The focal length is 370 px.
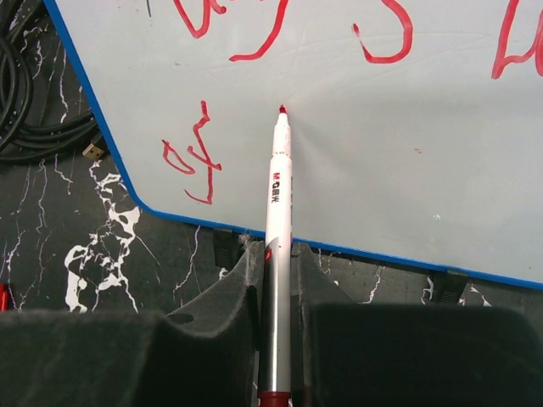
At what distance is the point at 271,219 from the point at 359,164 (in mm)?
69

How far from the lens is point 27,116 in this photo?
1.118 feet

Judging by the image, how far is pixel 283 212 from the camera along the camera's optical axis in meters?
0.145

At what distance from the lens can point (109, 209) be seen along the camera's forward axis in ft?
1.007

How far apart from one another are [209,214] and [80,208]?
0.129 m

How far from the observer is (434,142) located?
0.168 meters

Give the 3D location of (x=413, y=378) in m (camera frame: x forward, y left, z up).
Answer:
(0.029, -0.012, -0.015)

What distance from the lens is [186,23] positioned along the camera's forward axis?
165 millimetres

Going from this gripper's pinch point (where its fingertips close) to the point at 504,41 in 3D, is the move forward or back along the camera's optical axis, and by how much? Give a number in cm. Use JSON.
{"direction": "back", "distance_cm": 1.8}

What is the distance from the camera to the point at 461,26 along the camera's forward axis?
0.132 meters

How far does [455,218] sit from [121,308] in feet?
0.806

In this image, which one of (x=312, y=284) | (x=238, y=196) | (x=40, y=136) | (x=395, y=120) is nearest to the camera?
(x=312, y=284)

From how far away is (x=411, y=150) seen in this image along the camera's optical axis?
17.5cm

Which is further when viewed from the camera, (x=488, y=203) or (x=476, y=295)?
(x=476, y=295)

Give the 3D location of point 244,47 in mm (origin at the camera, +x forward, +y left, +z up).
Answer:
(164, 11, 69)

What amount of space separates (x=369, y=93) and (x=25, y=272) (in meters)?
0.304

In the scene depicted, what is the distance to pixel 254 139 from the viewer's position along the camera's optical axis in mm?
199

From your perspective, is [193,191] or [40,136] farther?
[40,136]

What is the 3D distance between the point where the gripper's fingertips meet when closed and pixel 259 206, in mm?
87

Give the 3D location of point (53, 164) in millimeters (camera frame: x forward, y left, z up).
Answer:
(325, 185, 33)

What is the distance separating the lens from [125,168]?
247 millimetres

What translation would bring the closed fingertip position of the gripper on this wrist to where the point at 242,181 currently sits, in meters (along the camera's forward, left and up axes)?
(0.074, 0.021, 0.033)

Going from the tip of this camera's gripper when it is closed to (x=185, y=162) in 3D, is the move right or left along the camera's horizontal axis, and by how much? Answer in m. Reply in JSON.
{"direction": "left", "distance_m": 0.055}

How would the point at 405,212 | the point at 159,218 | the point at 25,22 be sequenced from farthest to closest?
1. the point at 25,22
2. the point at 159,218
3. the point at 405,212

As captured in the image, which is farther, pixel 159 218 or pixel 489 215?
pixel 159 218

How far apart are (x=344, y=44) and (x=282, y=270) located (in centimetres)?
9.7

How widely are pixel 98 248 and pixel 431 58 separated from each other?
0.273 m
